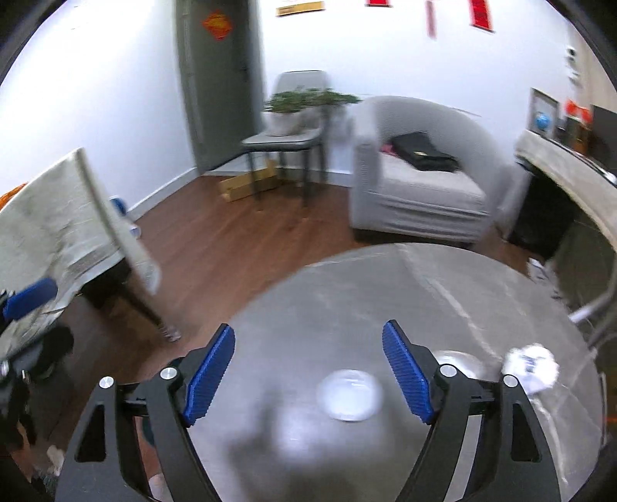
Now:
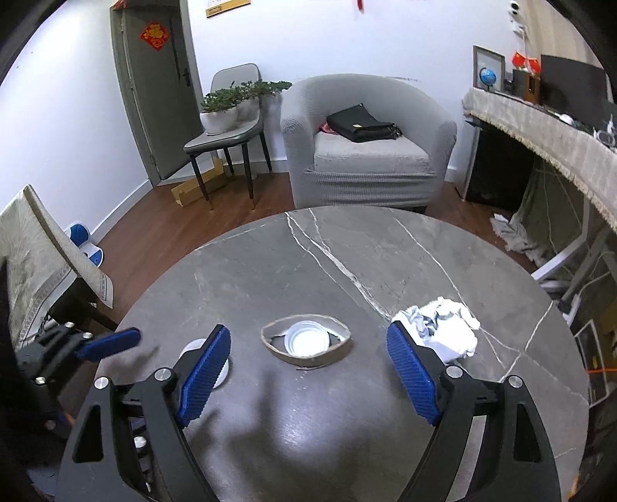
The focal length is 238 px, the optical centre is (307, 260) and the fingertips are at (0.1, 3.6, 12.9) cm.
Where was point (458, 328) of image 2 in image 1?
[549, 368]
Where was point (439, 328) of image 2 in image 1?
[536, 367]
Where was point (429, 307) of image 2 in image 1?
[529, 350]
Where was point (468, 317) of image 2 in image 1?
[551, 360]
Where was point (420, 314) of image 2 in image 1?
[524, 355]
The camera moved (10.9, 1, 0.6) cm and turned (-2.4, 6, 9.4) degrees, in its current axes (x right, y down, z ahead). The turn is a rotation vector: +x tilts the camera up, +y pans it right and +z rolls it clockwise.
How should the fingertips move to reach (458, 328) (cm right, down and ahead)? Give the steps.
Match in image 1: (549, 368)
Lens distortion: too large to triangulate
Estimated depth ≈ 12.0 cm
Right of the camera ≈ 9.3 cm
Down from the camera ≈ 4.2 cm
From the fingertips = (right, down, depth) − fingertips = (9.3, 4.2, 12.0) − (0.1, 3.6, 12.9) = (9.2, 0.6, -0.9) cm
Between the fingers? no
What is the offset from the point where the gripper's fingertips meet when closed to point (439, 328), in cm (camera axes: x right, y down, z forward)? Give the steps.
Match in image 1: (536, 367)
Lens distortion: too large to triangulate
Estimated depth ≈ 12.5 cm
Right of the camera ≈ 8.0 cm
Down from the camera ≈ 4.2 cm
From the fingertips = (right, down, depth) − fingertips = (8.0, 4.2, 12.5) − (0.1, 3.6, 12.9) = (7.9, 0.6, -0.4) cm
Between the fingers? no
